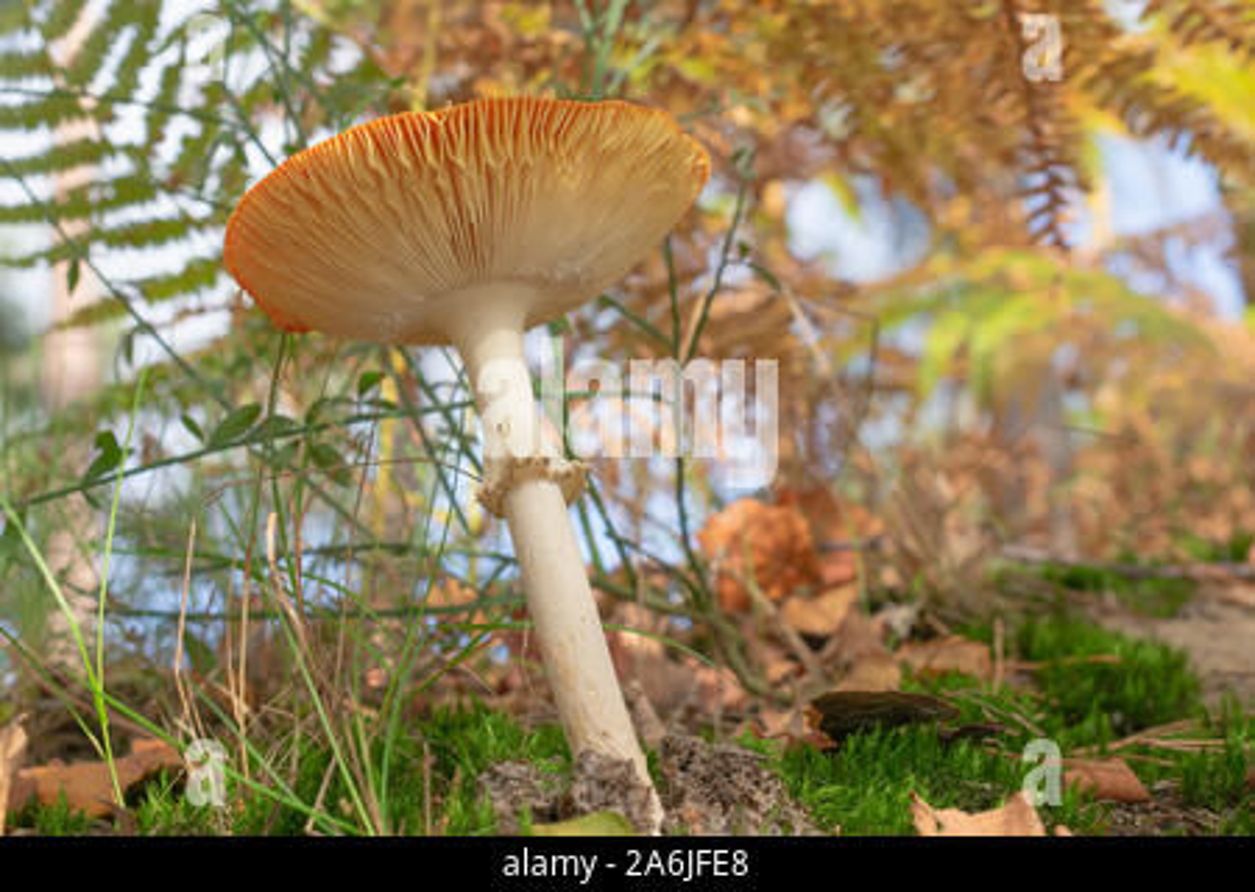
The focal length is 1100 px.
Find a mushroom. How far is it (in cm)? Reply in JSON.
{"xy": [481, 288], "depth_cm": 26.7}
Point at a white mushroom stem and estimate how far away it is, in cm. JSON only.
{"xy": [545, 536], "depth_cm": 25.6}
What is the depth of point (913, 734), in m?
0.28
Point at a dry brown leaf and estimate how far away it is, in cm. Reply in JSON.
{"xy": [93, 779], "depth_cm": 28.5}
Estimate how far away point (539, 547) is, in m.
0.26
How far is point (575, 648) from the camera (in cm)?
25.1
